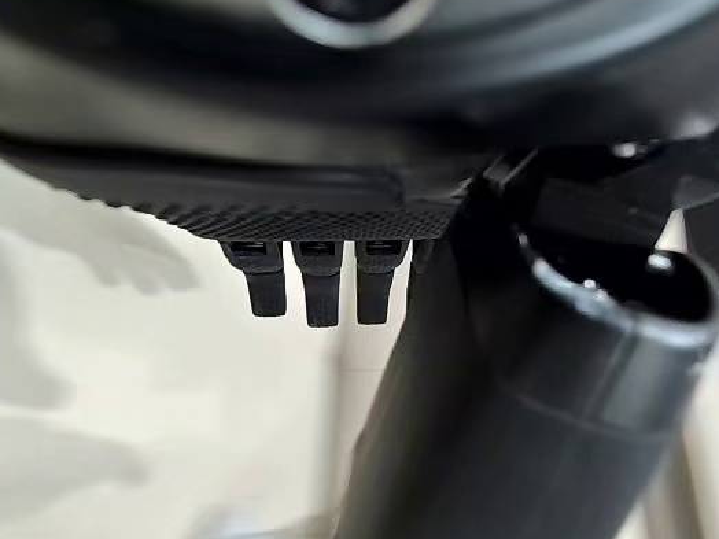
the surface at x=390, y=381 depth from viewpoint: 3 in
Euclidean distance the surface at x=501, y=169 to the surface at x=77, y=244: 11 in
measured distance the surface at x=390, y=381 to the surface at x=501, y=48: 2 in
